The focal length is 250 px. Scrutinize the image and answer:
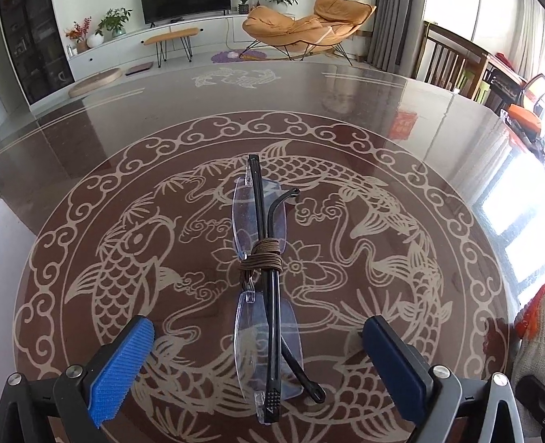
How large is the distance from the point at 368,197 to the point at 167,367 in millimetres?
160

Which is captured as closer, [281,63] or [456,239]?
[456,239]

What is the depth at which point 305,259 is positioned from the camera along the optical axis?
0.440 feet

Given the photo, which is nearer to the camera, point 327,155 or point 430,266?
point 430,266

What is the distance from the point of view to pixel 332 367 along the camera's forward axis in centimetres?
10.0

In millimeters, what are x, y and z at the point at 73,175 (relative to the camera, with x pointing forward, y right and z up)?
(175, -181, 48)

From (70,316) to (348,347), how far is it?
155mm

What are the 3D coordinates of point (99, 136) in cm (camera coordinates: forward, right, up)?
(21.3, -18.5, 9.9)

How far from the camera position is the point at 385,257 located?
0.14m

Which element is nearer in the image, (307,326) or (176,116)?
(307,326)

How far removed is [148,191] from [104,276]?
0.07m

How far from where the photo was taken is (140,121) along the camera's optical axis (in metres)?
0.23

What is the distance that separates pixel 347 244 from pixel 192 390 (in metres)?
0.11

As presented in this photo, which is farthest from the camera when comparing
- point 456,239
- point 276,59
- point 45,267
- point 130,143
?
point 276,59

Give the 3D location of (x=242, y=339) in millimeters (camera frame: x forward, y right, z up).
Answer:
(106, -14, -54)

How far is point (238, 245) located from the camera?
5.37 inches

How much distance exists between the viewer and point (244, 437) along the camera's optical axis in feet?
0.25

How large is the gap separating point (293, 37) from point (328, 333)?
1.64 meters

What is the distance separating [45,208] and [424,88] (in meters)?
0.59

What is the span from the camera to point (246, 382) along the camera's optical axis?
93mm

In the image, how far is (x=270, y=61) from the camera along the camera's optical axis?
1.139 ft

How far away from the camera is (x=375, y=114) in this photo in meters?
0.25

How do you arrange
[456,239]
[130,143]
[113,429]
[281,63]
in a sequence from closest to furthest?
[113,429] → [456,239] → [130,143] → [281,63]
